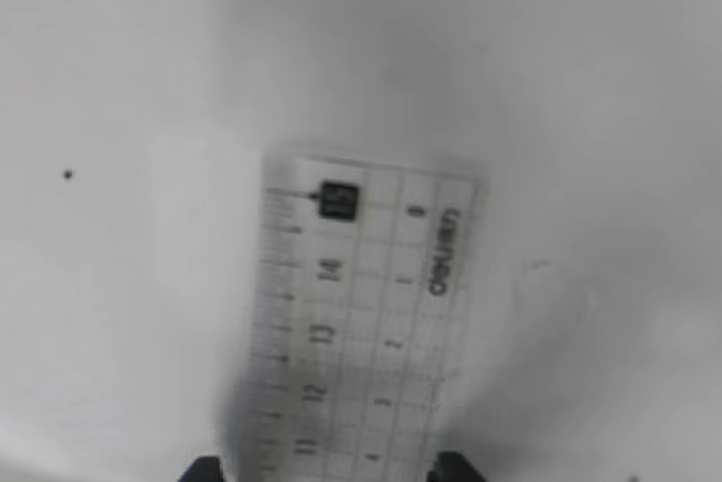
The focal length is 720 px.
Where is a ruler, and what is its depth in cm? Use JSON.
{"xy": [361, 300], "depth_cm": 10.3}
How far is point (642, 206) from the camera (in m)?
0.093
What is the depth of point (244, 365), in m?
0.110
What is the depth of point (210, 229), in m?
0.099
